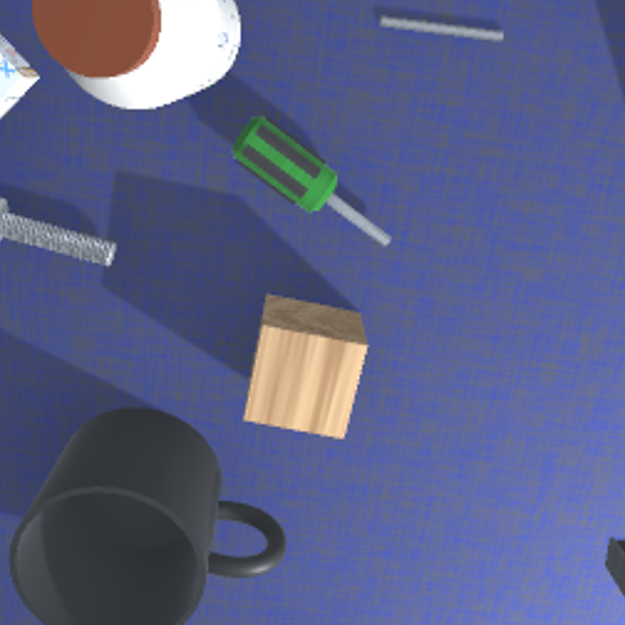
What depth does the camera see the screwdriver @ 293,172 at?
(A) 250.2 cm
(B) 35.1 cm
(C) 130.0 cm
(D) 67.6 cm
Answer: B
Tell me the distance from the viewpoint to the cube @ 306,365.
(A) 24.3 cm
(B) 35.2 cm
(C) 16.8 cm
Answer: B
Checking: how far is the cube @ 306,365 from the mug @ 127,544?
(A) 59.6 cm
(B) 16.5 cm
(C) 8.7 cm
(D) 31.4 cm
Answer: B
